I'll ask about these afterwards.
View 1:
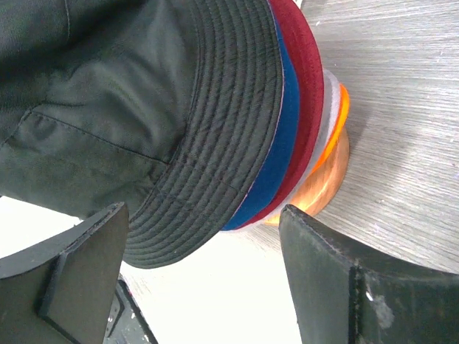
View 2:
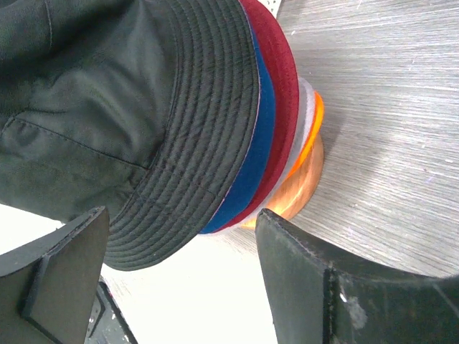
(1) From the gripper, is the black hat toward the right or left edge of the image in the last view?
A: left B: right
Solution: A
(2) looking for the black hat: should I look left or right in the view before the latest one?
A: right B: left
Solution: B
